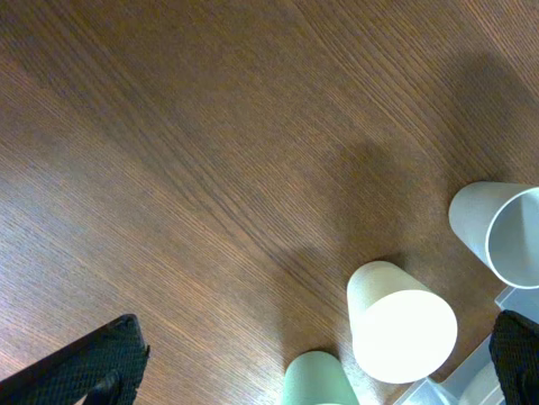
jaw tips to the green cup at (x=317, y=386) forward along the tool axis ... 13 cm
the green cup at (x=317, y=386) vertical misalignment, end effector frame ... 19 cm down
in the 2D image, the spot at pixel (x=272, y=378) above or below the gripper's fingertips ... below
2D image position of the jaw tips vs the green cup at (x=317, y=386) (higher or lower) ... higher
